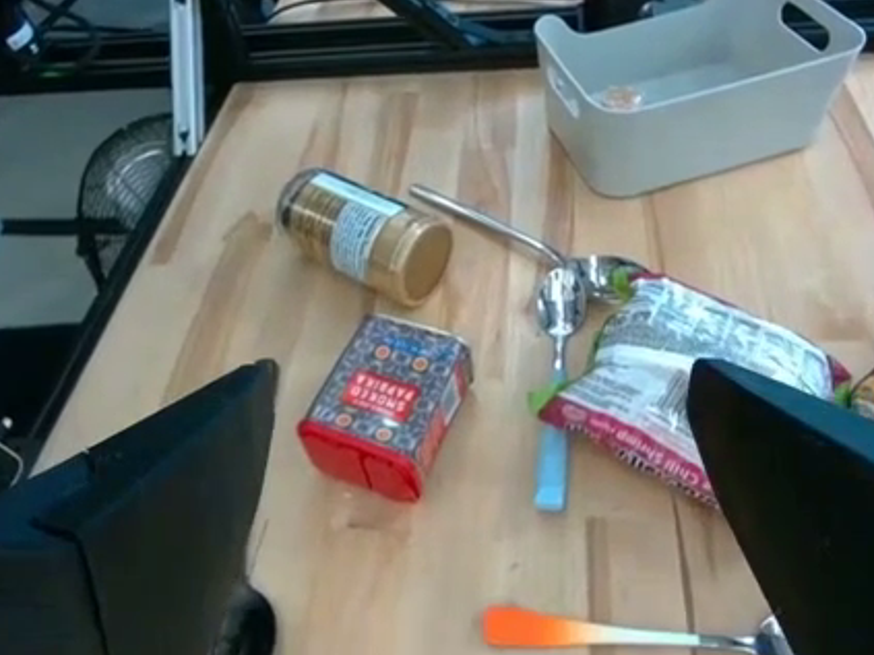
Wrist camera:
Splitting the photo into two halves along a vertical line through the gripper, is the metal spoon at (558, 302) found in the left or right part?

Right

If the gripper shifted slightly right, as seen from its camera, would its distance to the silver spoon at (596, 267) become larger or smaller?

Smaller

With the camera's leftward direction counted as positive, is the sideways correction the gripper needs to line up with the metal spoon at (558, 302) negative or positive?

Negative

